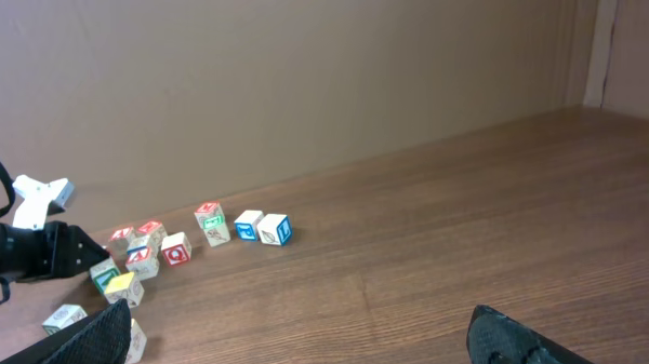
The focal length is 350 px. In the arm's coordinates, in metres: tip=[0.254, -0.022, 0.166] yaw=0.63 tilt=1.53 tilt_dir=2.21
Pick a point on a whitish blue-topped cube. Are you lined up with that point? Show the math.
Whitish blue-topped cube: at (246, 223)
Going straight down, the gripper lands: below the image
Gap right in the image ≈ -0.113 m
Gap up in the image ≈ 0.334 m
Image right, in the arm's axes = (cos(yaw), sin(yaw)) = (cos(0.63), sin(0.63)) = (0.808, 0.589)
Image up, in the arm's axes = (-sin(yaw), cos(yaw)) = (-0.589, 0.808)
Move = gap right * image right + gap up * image up = -0.113 * (0.808, 0.589) + 0.334 * (-0.589, 0.808) = (-0.288, 0.203) m
New position = tip + move = (0.254, -0.022) + (-0.288, 0.203) = (-0.034, 0.181) m
Distance to move = sqrt((-0.288)^2 + 0.203^2) = 0.352 m
Lined up (within 0.02 m)? 0.352 >= 0.02, so no
